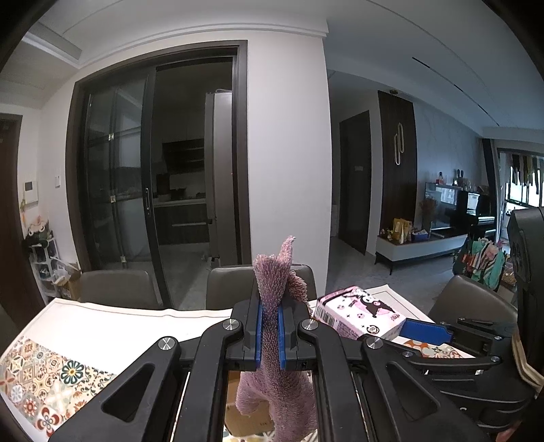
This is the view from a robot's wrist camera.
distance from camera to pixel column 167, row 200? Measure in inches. Depth: 127.7 in.
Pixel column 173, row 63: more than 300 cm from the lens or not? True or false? False
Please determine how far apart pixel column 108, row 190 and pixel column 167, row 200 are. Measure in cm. Approximately 204.5 cm.
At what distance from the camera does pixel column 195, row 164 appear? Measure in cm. Roughly 316.4 cm.
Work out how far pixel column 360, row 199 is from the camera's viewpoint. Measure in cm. Roughly 285.7 cm.
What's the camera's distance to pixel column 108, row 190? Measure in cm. Depth: 126.6 cm.
